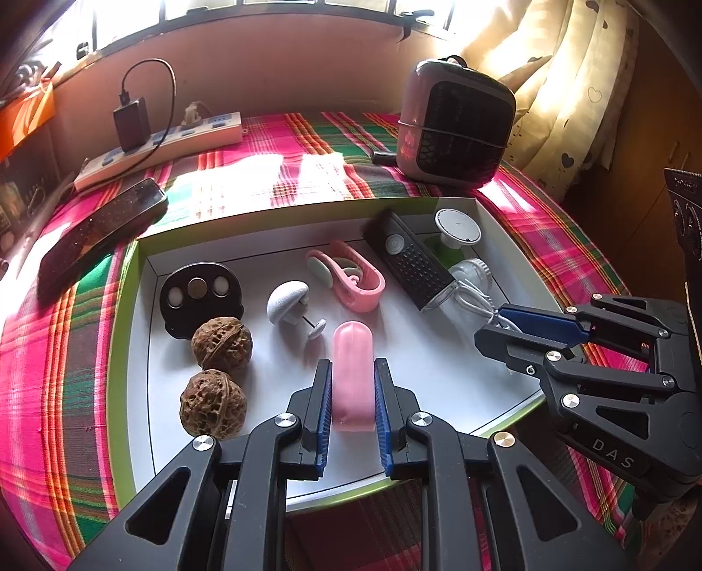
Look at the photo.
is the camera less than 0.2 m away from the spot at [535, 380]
Yes.

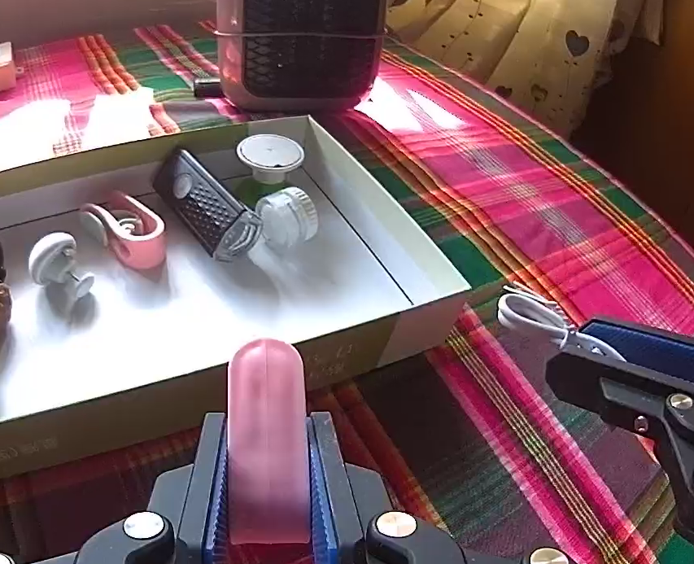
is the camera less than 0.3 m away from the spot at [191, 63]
No.

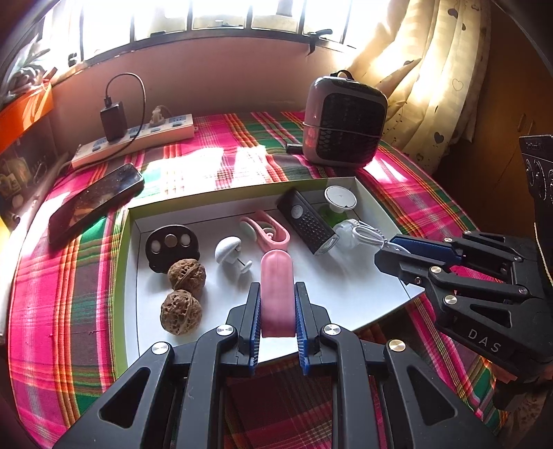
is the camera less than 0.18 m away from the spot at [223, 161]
No.

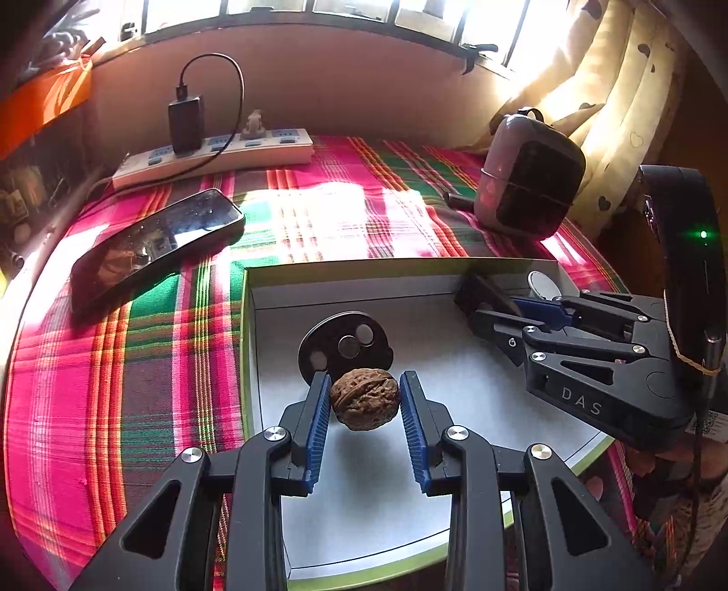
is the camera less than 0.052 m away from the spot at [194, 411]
No.

